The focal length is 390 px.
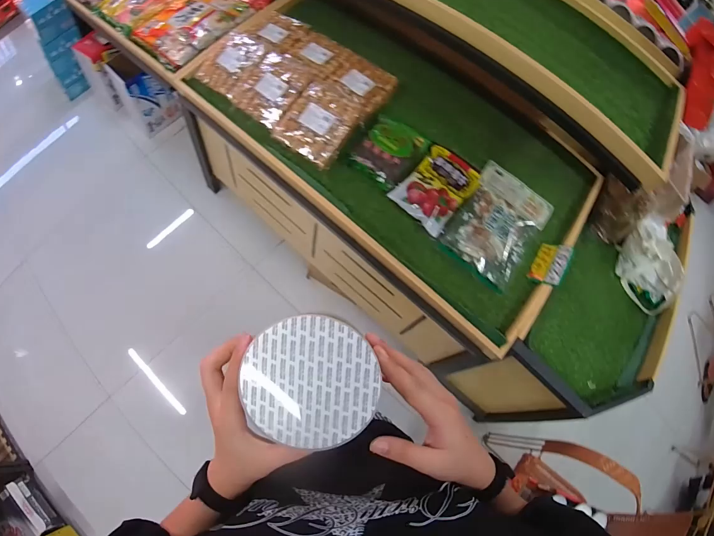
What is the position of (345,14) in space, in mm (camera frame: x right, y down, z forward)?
(-13, -822, 1070)

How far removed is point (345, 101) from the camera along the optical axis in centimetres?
93.1

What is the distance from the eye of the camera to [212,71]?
96.1cm

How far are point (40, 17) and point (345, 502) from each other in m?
2.297

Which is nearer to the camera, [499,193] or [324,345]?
[324,345]

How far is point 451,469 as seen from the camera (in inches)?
11.18

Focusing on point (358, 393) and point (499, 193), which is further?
point (499, 193)

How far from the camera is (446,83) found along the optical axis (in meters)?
1.015

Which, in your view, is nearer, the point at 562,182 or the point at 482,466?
the point at 482,466

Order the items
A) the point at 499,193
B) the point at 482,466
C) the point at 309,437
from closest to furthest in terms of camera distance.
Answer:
1. the point at 309,437
2. the point at 482,466
3. the point at 499,193

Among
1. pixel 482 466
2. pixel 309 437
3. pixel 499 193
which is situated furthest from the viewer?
pixel 499 193

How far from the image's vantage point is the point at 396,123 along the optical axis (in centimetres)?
99.1

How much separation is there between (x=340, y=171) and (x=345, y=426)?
799 mm

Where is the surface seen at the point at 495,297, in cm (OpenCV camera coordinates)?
(34.6, 7.8, 92.1)

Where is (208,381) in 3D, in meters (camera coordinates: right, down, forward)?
(-0.118, 0.096, 0.292)

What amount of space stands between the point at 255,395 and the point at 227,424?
0.060 metres

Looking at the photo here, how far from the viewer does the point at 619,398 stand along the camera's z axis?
88.6 cm

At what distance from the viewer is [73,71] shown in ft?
4.857

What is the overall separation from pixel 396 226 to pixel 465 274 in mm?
208

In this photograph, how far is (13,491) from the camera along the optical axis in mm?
786

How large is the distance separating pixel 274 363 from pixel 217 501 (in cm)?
17.7

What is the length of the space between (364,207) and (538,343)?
0.597 meters

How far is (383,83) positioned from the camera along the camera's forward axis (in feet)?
3.245
